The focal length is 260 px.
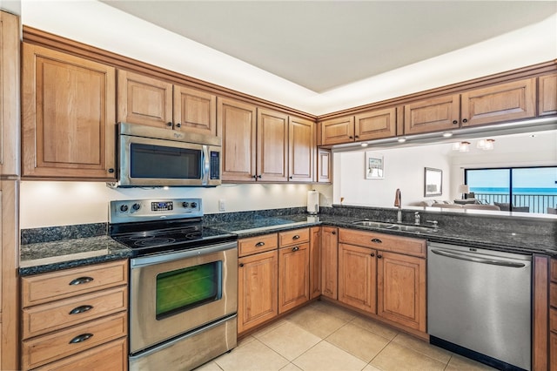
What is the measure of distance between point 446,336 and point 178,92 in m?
3.08

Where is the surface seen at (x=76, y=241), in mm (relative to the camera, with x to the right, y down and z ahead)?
(-1486, 412, 1925)

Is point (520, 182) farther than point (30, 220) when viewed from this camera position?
Yes

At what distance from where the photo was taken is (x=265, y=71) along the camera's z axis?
9.16 feet

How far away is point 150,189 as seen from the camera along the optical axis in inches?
93.8

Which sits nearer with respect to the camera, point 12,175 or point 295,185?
point 12,175

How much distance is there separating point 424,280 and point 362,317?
0.83m

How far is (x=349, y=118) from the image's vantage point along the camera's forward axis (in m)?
3.23

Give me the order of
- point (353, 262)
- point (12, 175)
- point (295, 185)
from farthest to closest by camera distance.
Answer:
point (295, 185)
point (353, 262)
point (12, 175)

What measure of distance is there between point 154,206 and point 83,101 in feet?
3.16

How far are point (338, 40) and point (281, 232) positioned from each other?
180cm

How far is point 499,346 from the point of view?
195 centimetres

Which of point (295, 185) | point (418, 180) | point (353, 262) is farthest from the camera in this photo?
point (418, 180)

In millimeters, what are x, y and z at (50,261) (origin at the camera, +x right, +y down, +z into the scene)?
(-1267, 422, 1453)

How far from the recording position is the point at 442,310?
222cm

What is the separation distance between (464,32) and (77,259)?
121 inches

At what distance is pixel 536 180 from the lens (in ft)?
21.1

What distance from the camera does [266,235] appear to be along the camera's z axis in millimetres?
2533

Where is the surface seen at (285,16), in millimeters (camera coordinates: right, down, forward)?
(52, -1184, 1833)

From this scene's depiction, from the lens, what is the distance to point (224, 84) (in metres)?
2.95

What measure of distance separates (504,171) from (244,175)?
7.68 meters

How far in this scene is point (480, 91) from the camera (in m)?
2.29
